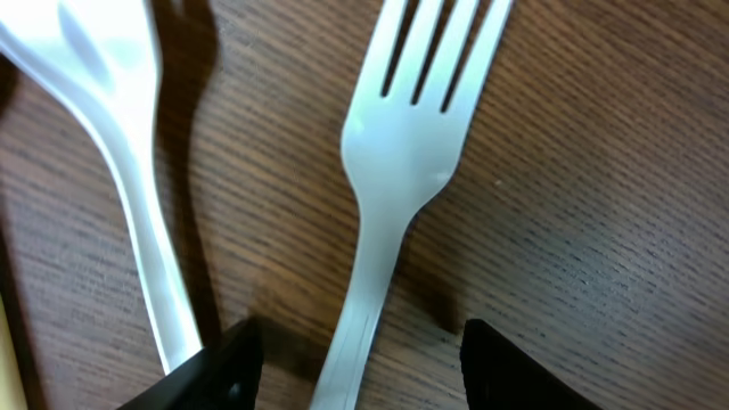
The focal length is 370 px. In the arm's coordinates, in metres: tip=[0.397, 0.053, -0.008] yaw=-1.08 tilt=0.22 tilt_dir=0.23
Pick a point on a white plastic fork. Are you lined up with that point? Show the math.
White plastic fork: at (399, 149)
Where the gripper would land: (360, 328)
Error right in the image ≈ 0.008 m
Error up in the image ≈ 0.048 m
Image right, in the arm's axes = (cos(yaw), sin(yaw)) = (cos(-1.08), sin(-1.08)) = (0.471, -0.882)
Image up, in the arm's axes = (-sin(yaw), cos(yaw)) = (0.882, 0.471)
Move = error right × image right + error up × image up = 0.008 × (0.471, -0.882) + 0.048 × (0.882, 0.471) = (0.046, 0.016) m
Target = tip + move = (0.397, 0.053) + (0.046, 0.016) = (0.443, 0.069) m
Distance to move = √(0.046² + 0.016²) = 0.049 m
Lined up (within 0.02 m)? 0.049 ≥ 0.02, so no
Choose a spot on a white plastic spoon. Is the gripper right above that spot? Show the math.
White plastic spoon: at (108, 149)
Where the gripper would land: (360, 328)
Error right in the image ≈ -0.055 m
Error up in the image ≈ 0.048 m
Image right, in the arm's axes = (cos(yaw), sin(yaw)) = (cos(-1.08), sin(-1.08)) = (0.471, -0.882)
Image up, in the arm's axes = (-sin(yaw), cos(yaw)) = (0.882, 0.471)
Move = error right × image right + error up × image up = -0.055 × (0.471, -0.882) + 0.048 × (0.882, 0.471) = (0.016, 0.071) m
Target = tip + move = (0.397, 0.053) + (0.016, 0.071) = (0.413, 0.124) m
Distance to move = √(0.016² + 0.071²) = 0.073 m
Lined up (within 0.02 m)? 0.073 ≥ 0.02, so no
